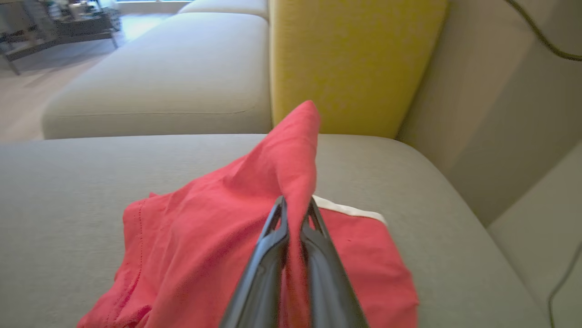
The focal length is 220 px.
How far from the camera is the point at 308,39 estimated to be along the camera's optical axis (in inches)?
13.93

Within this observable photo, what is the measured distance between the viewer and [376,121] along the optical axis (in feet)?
1.432

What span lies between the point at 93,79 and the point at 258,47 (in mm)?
527

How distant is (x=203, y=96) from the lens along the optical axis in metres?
0.537

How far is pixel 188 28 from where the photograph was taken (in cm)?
94.9

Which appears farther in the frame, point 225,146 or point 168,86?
point 168,86

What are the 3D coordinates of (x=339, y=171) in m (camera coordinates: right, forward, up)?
(0.072, 0.326, -0.013)

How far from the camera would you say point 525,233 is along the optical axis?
0.817ft

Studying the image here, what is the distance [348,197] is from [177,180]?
0.223 metres

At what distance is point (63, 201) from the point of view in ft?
0.835

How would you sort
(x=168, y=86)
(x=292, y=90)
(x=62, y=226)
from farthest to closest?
(x=168, y=86) > (x=292, y=90) > (x=62, y=226)

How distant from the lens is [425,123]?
39.7 centimetres

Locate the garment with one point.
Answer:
[218,236]

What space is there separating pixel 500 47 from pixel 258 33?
946 millimetres

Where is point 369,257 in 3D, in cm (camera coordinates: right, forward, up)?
(6.9, 19.5, -8.3)

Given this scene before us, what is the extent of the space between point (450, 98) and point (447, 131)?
2.01 inches

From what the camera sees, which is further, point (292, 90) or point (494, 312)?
point (292, 90)

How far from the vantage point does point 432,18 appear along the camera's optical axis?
1.055 feet
